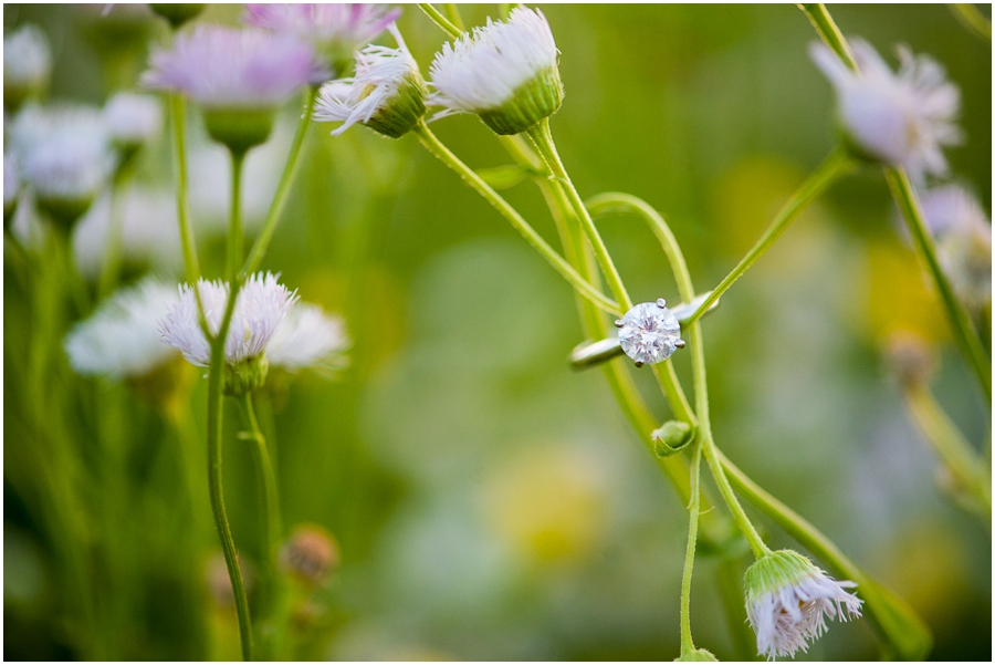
The wildflower at (232, 79) closer than the thin plant stalk at (940, 279)?
(A) No
(B) Yes
(B) Yes
How far is the thin plant stalk at (940, 279) located from the white flower at (894, 107)?
(A) 2 cm
(B) 9 cm
(C) 4 cm
(C) 4 cm
Let me check the distance from the wildflower at (232, 79) to the sparkling gemstone at (649, 333).
(A) 3 cm
(B) 6 cm
(C) 13 cm
(B) 6 cm
